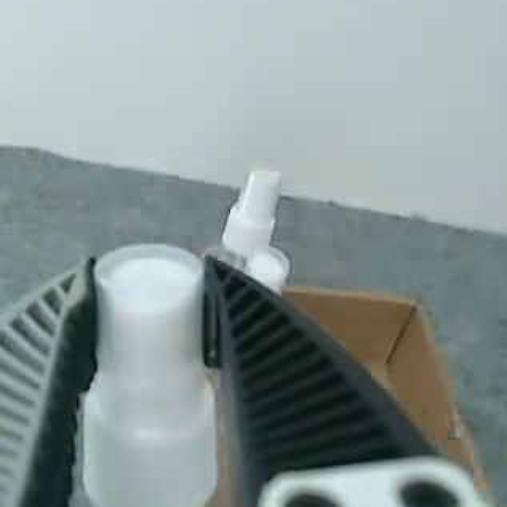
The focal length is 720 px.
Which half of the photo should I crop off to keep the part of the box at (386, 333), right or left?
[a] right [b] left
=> [b]
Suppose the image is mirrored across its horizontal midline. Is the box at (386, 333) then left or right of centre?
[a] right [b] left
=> [a]
